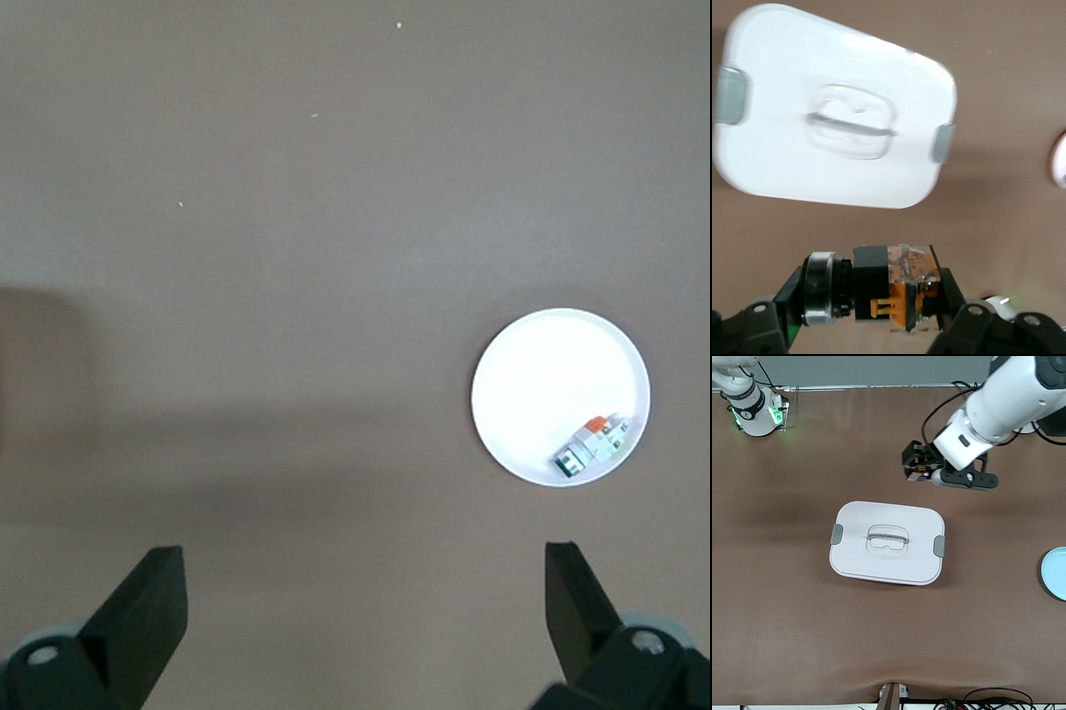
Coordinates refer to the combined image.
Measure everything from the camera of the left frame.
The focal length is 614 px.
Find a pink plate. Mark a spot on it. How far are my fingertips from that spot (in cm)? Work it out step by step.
Where the fingertips would meet: at (365, 555), depth ≈ 16.4 cm
Pink plate: at (544, 378), depth ≈ 63.9 cm
Forward = object depth - fingertip depth = 63.9 - 16.4 = 47.5 cm
Right of the fingertips ≈ 15.6 cm
Down from the fingertips ≈ -1.2 cm
Total distance = sqrt(forward^2 + right^2 + down^2) = sqrt(47.5^2 + 15.6^2 + (-1.2)^2) = 50.0 cm
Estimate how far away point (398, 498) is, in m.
0.650
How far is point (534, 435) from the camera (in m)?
0.642
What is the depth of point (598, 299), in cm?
64.3
